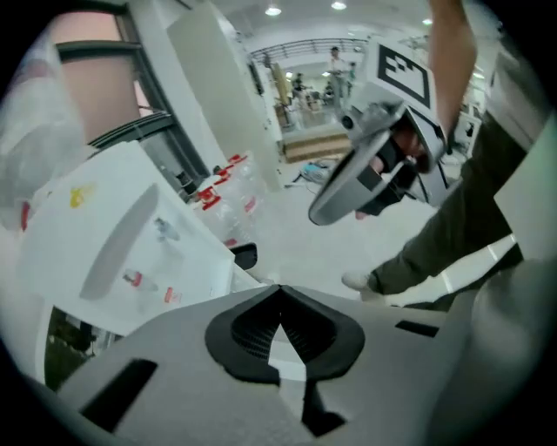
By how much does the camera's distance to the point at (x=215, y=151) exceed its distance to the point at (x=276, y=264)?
10.4 inches
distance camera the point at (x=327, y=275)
26.9 inches
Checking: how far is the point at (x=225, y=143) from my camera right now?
40.8 inches
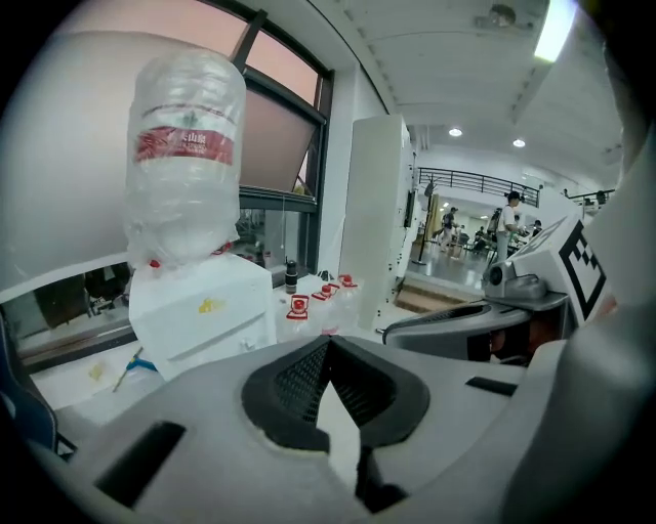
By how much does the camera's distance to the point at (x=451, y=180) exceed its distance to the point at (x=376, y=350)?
185.0 inches
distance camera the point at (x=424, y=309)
61.9 inches
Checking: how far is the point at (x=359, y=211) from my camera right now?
48.3 inches
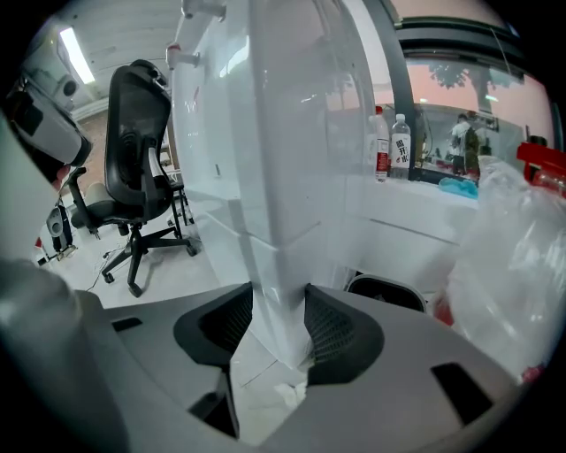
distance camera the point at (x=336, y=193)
4.5 inches
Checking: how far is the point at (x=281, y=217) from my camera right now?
3.1 inches
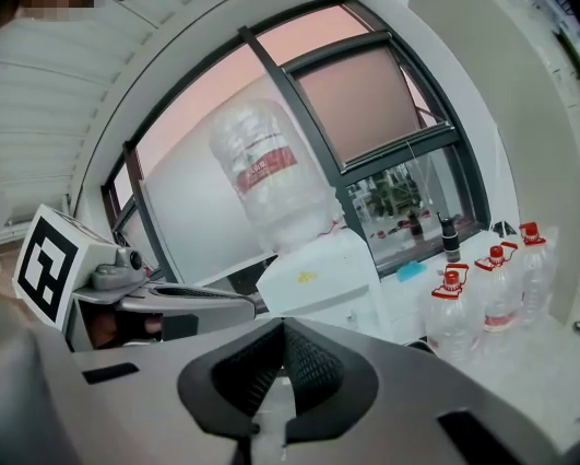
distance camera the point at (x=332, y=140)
38.5 inches
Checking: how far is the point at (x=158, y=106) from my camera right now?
45.7 inches
